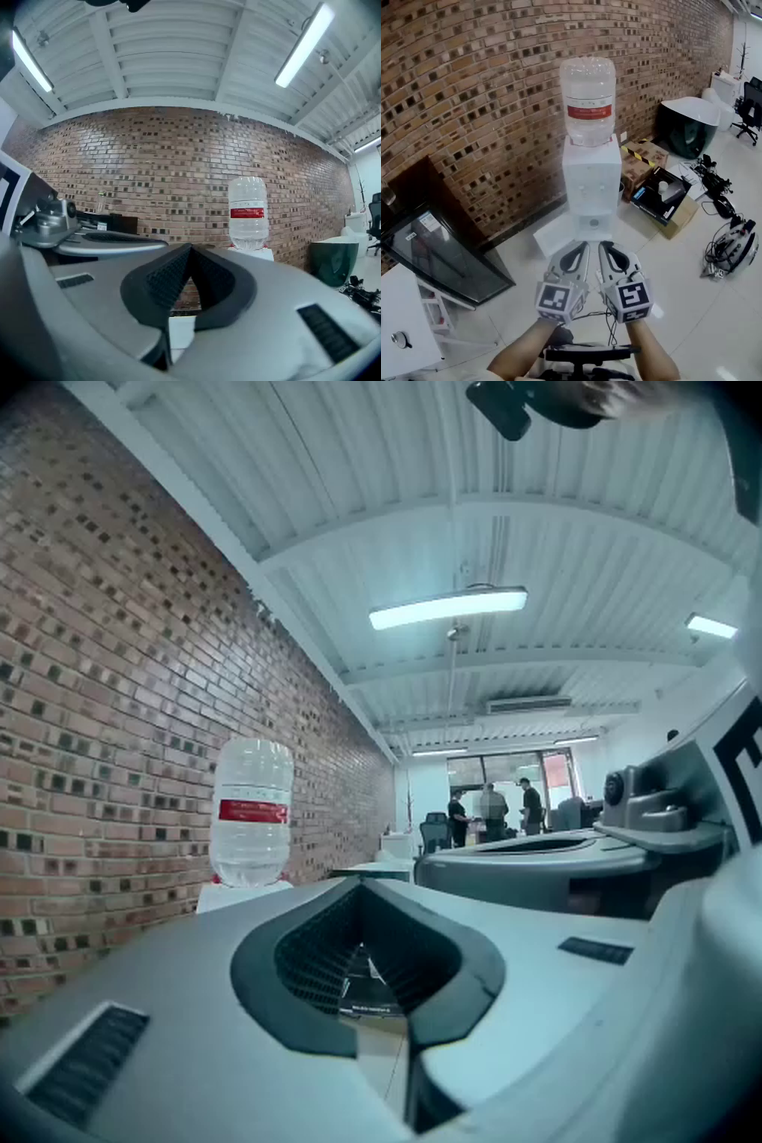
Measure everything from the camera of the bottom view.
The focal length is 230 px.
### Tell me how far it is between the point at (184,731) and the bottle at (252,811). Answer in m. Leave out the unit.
0.54

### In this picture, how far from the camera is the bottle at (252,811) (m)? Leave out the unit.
0.52

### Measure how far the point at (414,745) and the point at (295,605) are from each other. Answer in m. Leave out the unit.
3.45

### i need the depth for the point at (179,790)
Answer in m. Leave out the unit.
0.68

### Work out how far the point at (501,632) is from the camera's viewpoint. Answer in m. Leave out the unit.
2.05

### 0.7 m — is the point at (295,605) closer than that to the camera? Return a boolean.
false

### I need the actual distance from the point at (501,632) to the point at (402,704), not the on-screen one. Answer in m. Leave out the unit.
1.75

